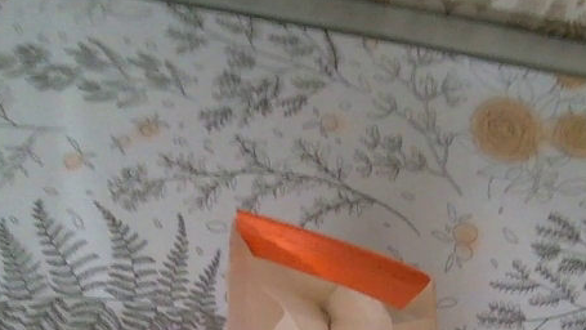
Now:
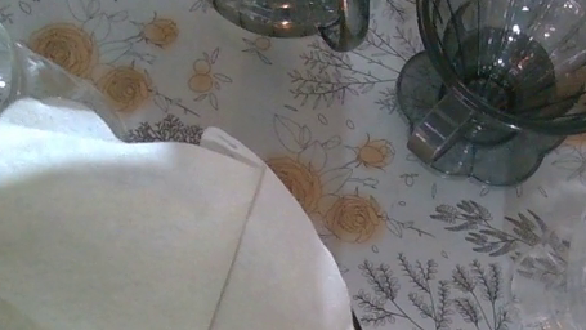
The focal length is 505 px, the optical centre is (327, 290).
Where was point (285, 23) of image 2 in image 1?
out of view
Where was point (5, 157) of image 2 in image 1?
moved
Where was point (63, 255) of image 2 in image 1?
out of view
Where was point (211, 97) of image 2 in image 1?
out of view
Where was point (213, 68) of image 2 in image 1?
out of view
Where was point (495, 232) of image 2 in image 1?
out of view
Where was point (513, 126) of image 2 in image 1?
out of view
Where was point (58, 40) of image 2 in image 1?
out of view
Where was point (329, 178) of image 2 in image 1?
out of view
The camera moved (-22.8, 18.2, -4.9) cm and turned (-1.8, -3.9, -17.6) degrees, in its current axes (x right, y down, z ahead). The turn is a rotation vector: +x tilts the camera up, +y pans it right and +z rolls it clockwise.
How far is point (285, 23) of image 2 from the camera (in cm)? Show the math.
Match in image 1: out of view, so can't triangulate
Depth: about 26.2 cm
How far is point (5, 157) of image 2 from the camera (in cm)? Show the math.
Match in image 1: it moved, so can't triangulate
Depth: about 8.8 cm
